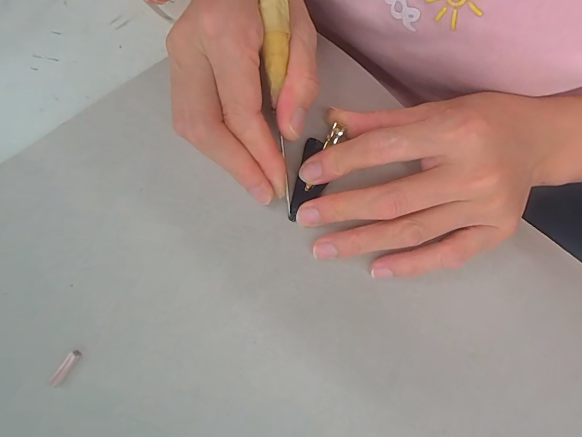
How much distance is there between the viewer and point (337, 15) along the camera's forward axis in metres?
0.223

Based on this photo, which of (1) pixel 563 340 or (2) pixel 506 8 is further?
(1) pixel 563 340

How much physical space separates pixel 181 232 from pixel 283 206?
60 millimetres

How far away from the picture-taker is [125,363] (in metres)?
0.190

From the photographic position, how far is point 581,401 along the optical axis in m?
0.176

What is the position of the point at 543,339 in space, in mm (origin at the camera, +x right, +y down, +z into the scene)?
(138, 66, 184)

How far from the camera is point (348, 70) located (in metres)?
0.241

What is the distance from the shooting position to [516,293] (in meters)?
0.189

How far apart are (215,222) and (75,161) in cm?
9.0

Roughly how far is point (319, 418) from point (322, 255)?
0.271ft

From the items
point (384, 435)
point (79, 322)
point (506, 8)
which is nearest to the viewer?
point (506, 8)

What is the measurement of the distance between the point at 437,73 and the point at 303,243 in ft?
0.445

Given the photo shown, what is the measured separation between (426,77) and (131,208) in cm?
20.4

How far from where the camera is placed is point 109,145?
21.8 cm

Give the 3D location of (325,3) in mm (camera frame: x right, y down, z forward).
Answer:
(22, -134, 219)

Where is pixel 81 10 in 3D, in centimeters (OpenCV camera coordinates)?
(-13.8, -13.8, 24.2)

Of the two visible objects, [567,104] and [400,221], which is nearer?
[400,221]

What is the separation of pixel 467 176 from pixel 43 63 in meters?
0.263

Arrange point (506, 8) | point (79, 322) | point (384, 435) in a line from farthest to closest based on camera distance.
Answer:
point (79, 322) → point (384, 435) → point (506, 8)

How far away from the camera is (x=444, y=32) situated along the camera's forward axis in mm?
180

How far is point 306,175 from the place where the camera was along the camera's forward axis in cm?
19.9

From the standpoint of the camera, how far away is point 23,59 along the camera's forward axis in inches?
9.14
